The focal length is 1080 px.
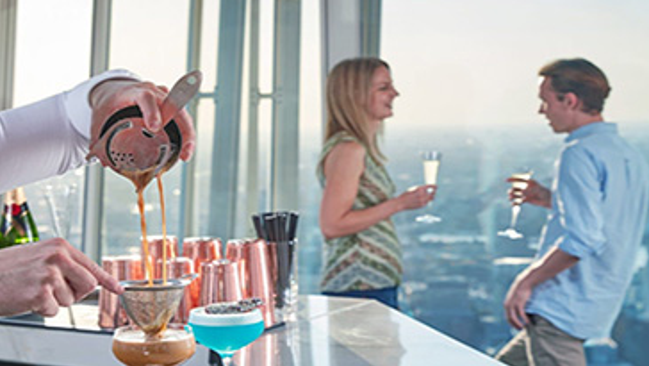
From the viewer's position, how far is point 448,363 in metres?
2.42

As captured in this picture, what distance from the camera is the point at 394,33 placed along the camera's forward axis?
4830 mm

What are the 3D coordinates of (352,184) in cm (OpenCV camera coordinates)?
(10, 1, 388)

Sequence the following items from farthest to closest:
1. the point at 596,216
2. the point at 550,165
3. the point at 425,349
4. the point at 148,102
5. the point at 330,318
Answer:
1. the point at 550,165
2. the point at 596,216
3. the point at 330,318
4. the point at 425,349
5. the point at 148,102

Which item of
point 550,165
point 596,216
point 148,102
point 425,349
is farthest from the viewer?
point 550,165

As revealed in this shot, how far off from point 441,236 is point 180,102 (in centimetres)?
293

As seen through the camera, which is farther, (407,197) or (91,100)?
(407,197)

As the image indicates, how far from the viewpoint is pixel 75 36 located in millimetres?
5555

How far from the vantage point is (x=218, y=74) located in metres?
5.27

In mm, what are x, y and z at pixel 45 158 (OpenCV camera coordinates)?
(-598, -54, 2289)

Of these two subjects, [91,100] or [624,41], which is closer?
[91,100]

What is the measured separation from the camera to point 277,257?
294 cm

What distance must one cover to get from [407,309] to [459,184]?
614 mm

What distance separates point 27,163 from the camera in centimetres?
227

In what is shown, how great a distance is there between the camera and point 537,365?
388 cm

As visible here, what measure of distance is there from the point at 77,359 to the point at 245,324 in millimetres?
1078

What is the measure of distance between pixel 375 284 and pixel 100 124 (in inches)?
77.3

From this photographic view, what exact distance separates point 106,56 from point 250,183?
107 centimetres

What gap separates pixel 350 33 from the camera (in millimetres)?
4893

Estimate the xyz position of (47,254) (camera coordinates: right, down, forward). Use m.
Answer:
(-0.40, 0.10, 1.52)

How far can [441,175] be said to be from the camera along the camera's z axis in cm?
473

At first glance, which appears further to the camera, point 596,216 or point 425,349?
point 596,216

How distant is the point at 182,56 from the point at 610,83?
6.92 feet
